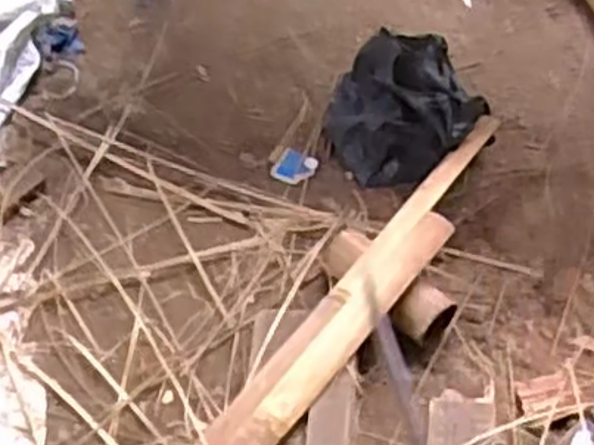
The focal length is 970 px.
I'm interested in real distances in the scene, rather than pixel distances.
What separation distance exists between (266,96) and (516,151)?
0.30 meters

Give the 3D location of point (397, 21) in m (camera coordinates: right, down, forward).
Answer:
(0.125, -0.252, 1.210)

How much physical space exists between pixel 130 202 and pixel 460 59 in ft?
1.43

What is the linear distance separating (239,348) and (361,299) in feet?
0.45

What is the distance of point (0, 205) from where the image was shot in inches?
41.61

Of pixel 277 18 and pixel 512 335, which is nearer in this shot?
pixel 512 335

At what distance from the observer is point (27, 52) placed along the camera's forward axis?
46.28 inches

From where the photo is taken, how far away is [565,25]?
3.941ft

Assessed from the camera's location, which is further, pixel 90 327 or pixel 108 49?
pixel 108 49

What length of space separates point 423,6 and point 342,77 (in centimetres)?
17.7

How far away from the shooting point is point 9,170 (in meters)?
1.08

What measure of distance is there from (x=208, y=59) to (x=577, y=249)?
49.2 centimetres

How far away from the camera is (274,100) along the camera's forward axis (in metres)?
1.14

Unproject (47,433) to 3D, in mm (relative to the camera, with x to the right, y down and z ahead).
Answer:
(-227, 193, 911)

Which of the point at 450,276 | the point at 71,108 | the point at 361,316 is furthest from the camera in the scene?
the point at 71,108

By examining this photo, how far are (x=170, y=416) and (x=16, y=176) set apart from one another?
1.081 ft

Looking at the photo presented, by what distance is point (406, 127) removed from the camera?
1.03 metres

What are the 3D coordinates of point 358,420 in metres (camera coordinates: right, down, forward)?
(0.057, 0.184, 0.901)

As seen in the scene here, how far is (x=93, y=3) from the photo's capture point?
125.3 centimetres

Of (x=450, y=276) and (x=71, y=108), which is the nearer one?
(x=450, y=276)

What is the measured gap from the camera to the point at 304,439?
84.3 centimetres

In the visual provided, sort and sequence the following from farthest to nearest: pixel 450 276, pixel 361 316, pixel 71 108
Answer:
pixel 71 108 > pixel 450 276 > pixel 361 316

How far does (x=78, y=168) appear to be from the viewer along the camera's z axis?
1072 mm
